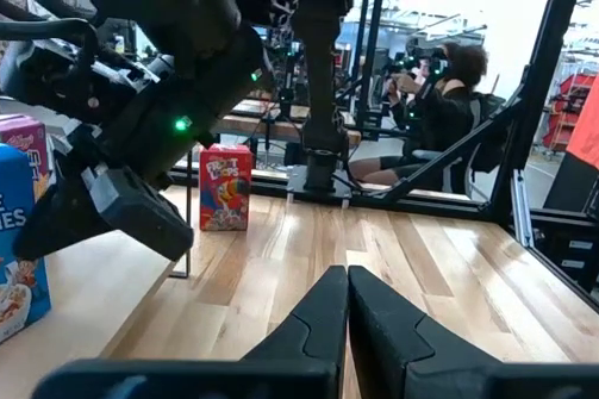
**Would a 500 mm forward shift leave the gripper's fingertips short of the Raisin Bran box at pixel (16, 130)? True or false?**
false

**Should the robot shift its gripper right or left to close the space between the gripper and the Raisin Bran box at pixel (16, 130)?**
left

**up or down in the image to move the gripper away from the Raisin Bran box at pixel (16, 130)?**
down

